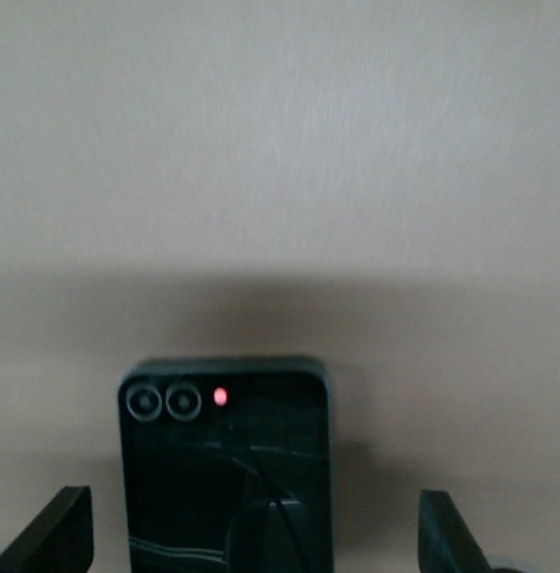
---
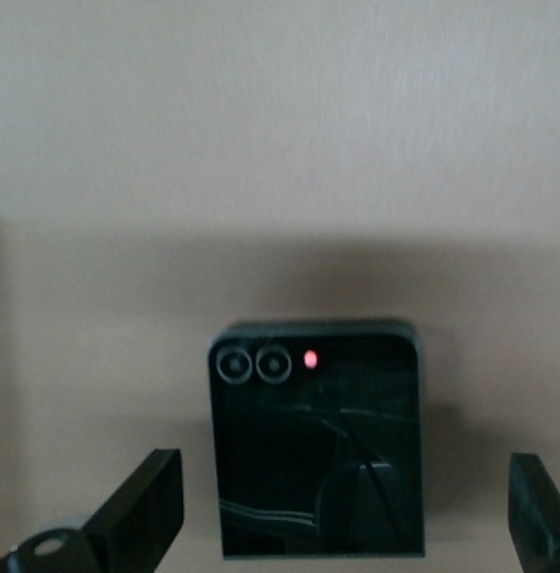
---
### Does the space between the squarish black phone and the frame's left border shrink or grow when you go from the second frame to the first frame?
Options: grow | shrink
shrink

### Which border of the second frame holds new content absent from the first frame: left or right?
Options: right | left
left

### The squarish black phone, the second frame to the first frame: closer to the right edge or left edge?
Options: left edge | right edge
left edge

